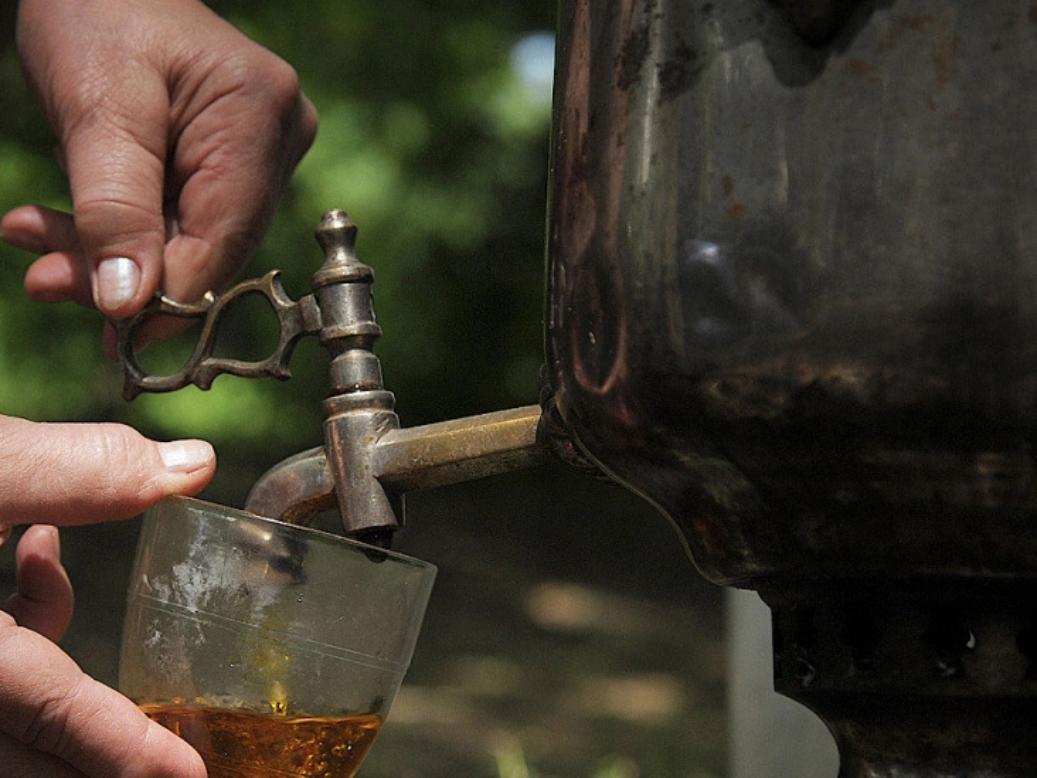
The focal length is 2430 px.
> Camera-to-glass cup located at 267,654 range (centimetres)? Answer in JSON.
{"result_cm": 65.5}
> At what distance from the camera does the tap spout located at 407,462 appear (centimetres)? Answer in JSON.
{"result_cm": 67.0}
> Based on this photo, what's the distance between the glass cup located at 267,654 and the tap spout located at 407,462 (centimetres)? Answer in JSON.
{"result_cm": 6.6}
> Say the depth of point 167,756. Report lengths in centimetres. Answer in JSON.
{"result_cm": 64.7}
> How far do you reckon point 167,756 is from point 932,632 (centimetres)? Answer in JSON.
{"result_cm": 20.2}
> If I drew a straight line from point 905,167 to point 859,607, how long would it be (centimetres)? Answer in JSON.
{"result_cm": 11.7}
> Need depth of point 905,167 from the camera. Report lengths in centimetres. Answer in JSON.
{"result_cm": 57.2}
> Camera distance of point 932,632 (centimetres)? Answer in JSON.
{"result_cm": 61.3}
